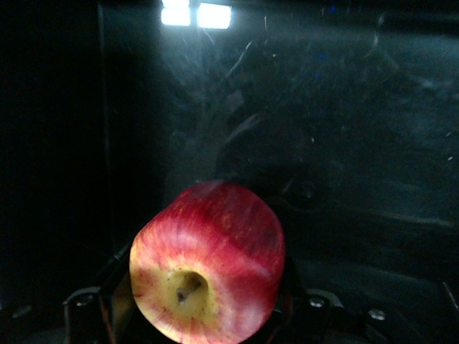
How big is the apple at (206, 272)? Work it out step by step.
Physical size ≈ 7.2 cm
Endpoints: (150, 322), (274, 213)
Size in pixels = √((274 − 150)² + (322 − 213)²) = 165 px
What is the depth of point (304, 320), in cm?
9.9
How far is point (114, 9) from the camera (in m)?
0.192
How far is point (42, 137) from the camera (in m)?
0.176
